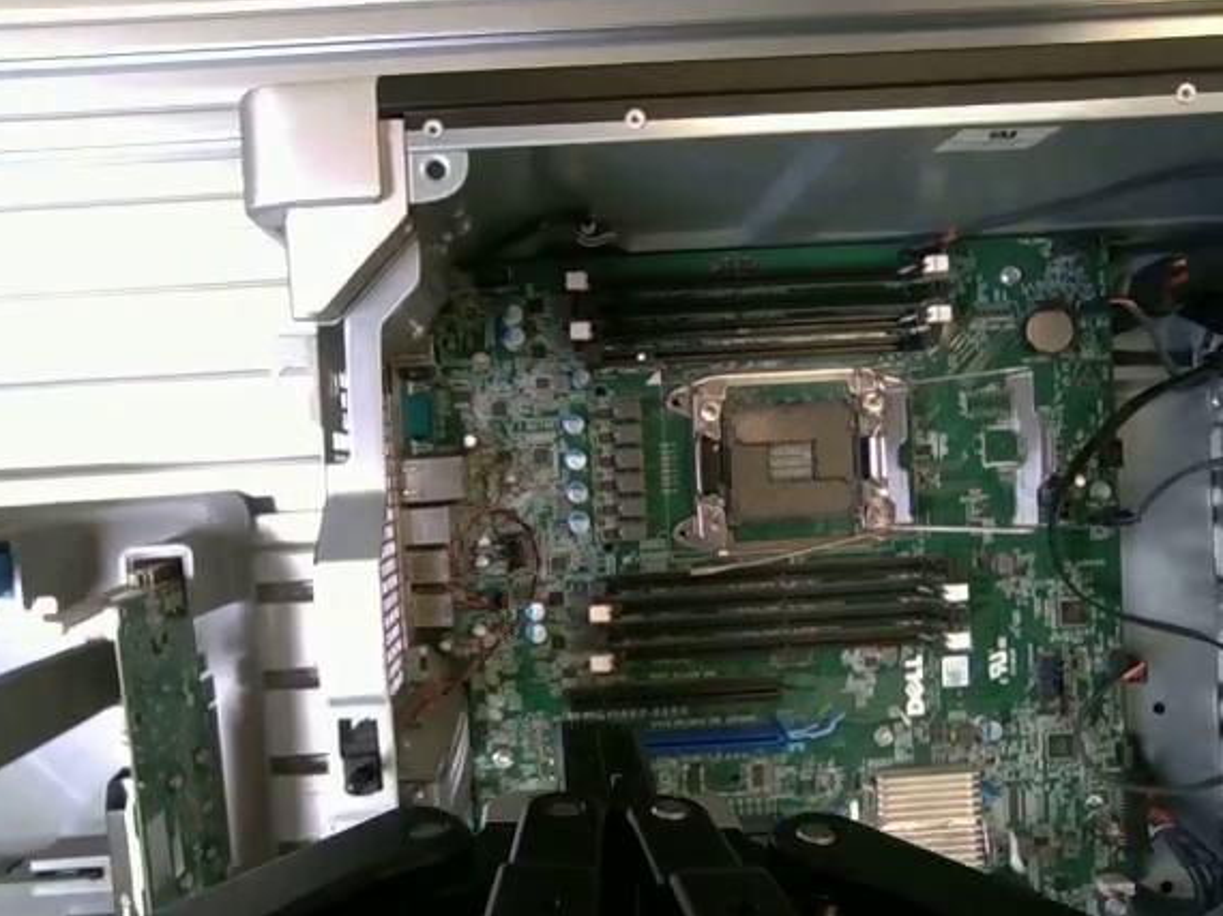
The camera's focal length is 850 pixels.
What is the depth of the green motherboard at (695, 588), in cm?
36.1
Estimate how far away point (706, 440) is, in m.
0.355
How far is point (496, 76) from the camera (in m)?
0.205
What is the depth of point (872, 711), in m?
0.360
